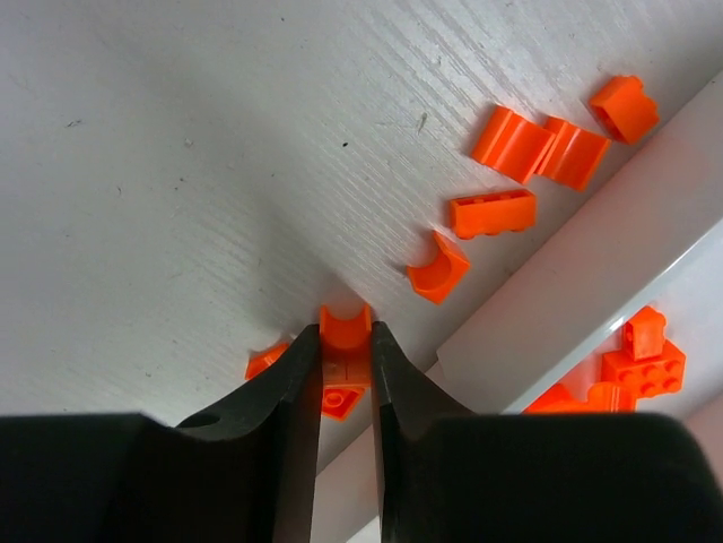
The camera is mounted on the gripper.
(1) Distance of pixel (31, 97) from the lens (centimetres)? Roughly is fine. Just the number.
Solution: 11
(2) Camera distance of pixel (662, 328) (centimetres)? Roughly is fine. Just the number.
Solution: 15
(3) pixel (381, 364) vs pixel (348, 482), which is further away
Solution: pixel (348, 482)
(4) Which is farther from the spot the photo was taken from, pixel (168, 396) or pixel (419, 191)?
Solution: pixel (168, 396)
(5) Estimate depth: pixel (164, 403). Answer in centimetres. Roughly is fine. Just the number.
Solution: 16
